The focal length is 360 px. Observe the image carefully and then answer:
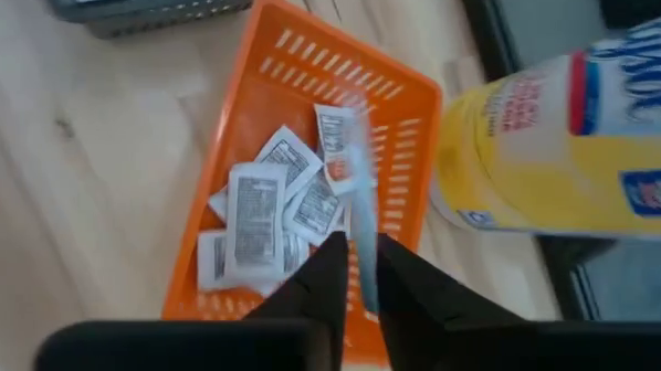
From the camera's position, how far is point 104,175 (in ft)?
0.554

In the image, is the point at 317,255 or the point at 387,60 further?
the point at 387,60

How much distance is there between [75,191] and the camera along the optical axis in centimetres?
16.3

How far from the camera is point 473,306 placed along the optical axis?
6.3cm

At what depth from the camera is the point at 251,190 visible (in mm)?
185

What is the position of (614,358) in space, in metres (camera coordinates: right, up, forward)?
(0.028, -0.017, 0.036)

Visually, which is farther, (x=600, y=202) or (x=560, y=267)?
(x=560, y=267)

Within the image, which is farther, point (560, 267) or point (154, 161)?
point (560, 267)

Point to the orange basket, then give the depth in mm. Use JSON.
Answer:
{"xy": [397, 95], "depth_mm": 193}

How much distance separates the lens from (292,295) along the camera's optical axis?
67mm

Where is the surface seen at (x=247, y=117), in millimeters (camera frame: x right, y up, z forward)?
(-46, 37, 195)

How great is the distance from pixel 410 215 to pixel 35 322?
17.9 centimetres

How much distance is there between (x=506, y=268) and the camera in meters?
0.293

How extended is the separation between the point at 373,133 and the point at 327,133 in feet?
0.096

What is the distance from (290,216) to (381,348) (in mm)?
80

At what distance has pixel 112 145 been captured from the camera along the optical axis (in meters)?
0.171

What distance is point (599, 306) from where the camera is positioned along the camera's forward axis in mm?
308

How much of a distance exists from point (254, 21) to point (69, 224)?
4.89 inches

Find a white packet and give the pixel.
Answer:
(353, 194)
